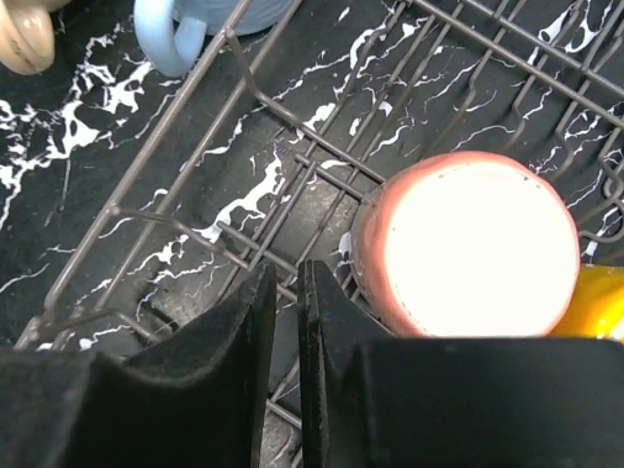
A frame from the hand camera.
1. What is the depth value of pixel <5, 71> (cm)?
28.5cm.
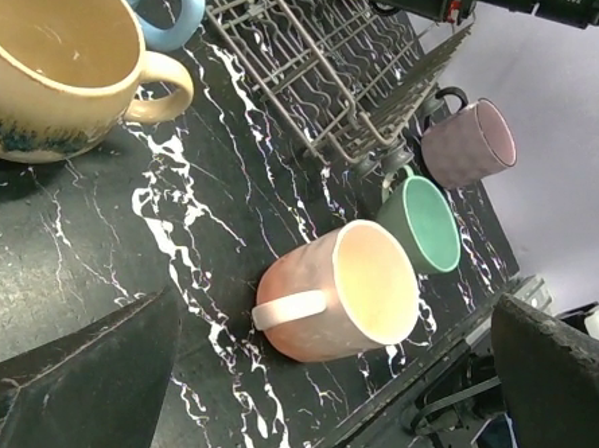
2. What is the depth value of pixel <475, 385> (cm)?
50.1cm.
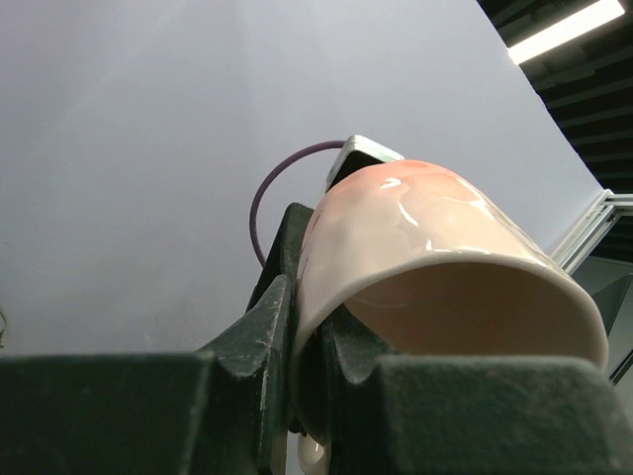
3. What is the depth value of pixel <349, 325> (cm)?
9.8cm.
